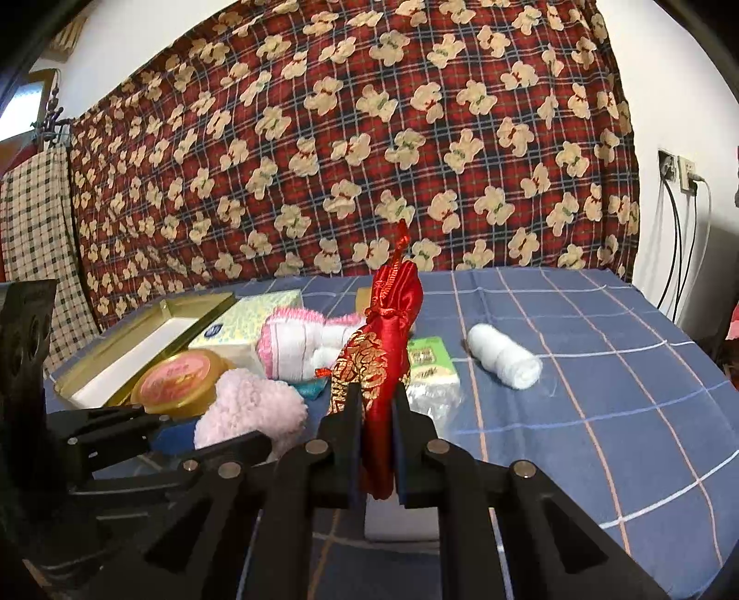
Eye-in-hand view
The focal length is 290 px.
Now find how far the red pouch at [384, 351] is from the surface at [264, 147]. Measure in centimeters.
They're about 51.5 centimeters apart.
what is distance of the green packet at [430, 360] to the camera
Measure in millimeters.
It's about 230 millimeters away.
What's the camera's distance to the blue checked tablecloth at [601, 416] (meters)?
The depth is 0.165 meters.
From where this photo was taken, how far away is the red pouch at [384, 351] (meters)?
The red pouch at [384, 351] sits about 0.120 meters away.
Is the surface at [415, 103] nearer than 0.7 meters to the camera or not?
yes
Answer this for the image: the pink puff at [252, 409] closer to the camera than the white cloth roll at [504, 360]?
yes
